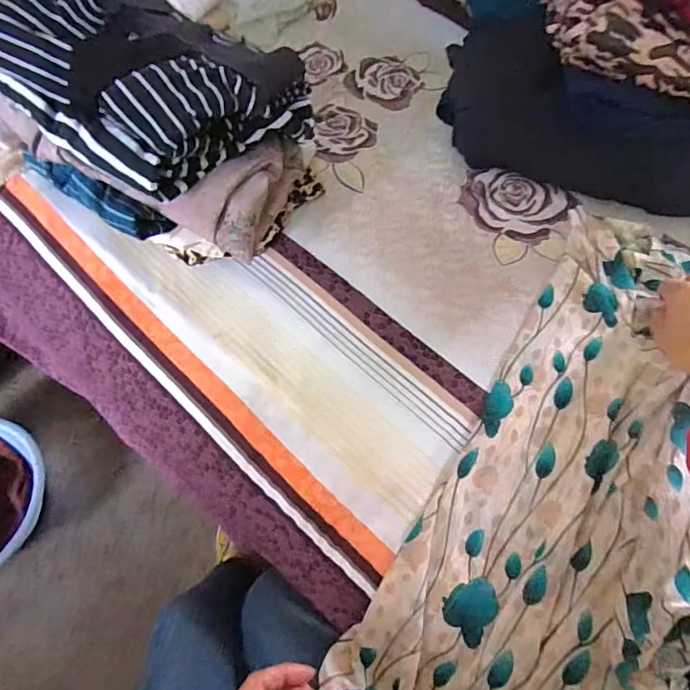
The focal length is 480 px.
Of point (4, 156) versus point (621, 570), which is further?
point (4, 156)

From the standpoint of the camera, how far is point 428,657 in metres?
0.412

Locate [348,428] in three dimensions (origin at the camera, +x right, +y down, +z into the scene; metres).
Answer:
(0.004, 0.082, 0.477)

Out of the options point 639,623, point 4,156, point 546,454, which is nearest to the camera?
point 639,623

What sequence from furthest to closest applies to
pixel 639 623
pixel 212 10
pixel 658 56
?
pixel 212 10 > pixel 658 56 > pixel 639 623

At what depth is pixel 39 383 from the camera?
110.7 centimetres

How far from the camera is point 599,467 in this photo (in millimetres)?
422

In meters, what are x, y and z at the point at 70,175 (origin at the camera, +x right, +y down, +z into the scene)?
(-0.297, -0.183, 0.527)

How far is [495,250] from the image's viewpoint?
0.554 metres

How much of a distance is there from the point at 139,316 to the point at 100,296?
0.190 ft

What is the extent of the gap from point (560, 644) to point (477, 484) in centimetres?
13.3

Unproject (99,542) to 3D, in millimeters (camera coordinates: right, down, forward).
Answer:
(-512, 413, 1020)

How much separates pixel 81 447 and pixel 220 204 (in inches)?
32.31

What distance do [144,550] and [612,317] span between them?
3.334 feet

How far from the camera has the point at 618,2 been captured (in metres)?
0.490

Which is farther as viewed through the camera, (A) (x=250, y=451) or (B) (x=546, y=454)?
(A) (x=250, y=451)

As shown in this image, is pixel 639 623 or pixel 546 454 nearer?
pixel 639 623

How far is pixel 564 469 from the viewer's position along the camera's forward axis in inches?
16.97

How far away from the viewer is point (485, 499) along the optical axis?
43.4cm

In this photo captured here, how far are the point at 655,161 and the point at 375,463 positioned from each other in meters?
0.492

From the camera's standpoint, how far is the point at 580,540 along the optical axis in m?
0.404

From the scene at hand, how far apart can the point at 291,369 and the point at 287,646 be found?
269mm

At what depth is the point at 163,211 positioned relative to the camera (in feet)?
1.641
